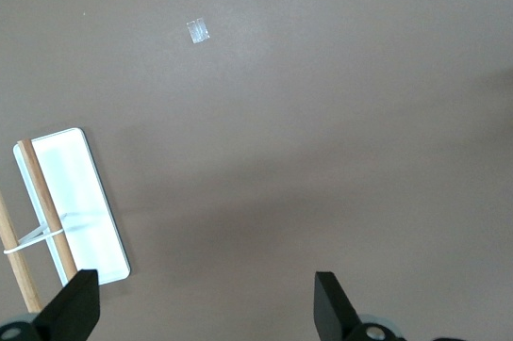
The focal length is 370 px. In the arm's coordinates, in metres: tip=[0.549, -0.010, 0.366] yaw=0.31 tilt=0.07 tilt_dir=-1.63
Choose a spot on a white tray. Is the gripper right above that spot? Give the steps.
White tray: pixel (77, 202)
Where the gripper would land: (231, 143)
Offset right in the picture ~ -0.232 m
Offset up in the picture ~ -0.085 m
Picture right, in the arm's axes = (cos(yaw), sin(yaw)) = (cos(0.31), sin(0.31)) = (0.952, 0.305)
Picture up, in the arm's axes = (-sin(yaw), cos(yaw)) = (-0.305, 0.952)
Move = offset right * picture right + offset up * picture up = -0.232 * (0.952, 0.305) + (-0.085) * (-0.305, 0.952) = (-0.195, -0.152) m
Goal = tip + move = (0.549, -0.010) + (-0.195, -0.152) = (0.354, -0.162) m
Distance to move = sqrt((-0.195)**2 + (-0.152)**2) = 0.247 m
Lined up (within 0.02 m)? 0.247 >= 0.02, so no
